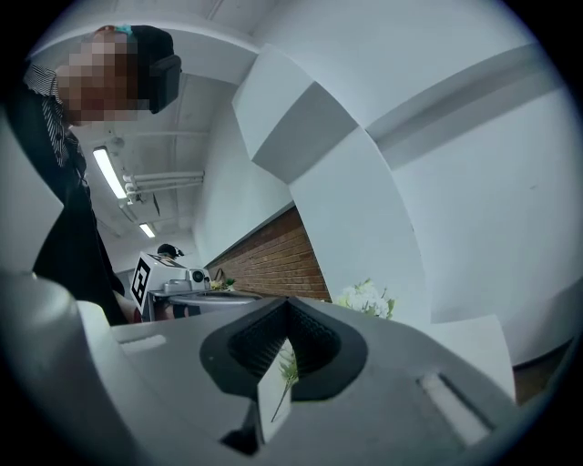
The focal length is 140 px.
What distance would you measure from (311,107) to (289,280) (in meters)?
1.116

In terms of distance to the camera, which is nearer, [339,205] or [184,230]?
[339,205]

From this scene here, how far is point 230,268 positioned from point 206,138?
6.781 feet

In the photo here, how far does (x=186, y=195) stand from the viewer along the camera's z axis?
257.4cm

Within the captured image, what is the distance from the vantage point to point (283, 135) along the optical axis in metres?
0.431

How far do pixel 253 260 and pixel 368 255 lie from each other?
4.209 feet

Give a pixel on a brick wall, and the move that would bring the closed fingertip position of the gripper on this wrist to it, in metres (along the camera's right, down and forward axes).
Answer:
(273, 259), offset (-0.135, 0.190, 1.109)

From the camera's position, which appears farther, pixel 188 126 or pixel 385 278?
pixel 188 126

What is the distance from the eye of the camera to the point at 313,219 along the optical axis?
22.97 inches

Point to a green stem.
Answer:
(288, 371)

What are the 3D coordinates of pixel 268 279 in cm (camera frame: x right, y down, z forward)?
(-21.9, 48.4, 136.4)

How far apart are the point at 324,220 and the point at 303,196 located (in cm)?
14.5

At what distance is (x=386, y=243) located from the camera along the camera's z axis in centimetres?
38.7

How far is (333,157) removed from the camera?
445mm

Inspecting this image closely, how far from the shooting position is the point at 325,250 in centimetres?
57.6

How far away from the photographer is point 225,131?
3.703ft

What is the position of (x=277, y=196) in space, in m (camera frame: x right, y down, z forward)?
(-0.072, -0.216, 0.792)

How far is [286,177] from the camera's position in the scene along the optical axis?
1.946 feet

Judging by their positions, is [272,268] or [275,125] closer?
[275,125]
